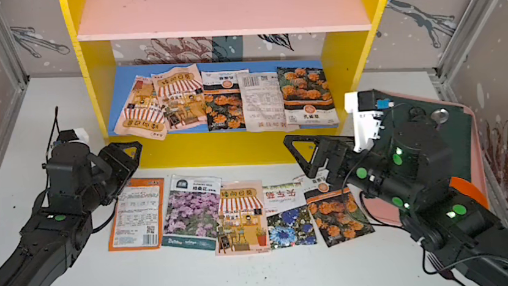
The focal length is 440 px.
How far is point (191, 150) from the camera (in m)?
1.066
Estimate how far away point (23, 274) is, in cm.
52.5
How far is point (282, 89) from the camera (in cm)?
99.9
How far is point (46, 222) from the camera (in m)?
0.636
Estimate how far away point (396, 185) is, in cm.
60.8
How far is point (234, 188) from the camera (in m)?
1.004
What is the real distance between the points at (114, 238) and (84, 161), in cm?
32.0
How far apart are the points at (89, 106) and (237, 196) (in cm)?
37.6
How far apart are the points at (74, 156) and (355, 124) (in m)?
0.421
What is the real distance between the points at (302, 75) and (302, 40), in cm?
22.9
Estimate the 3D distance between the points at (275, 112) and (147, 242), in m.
0.383
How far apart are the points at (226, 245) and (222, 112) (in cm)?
27.7
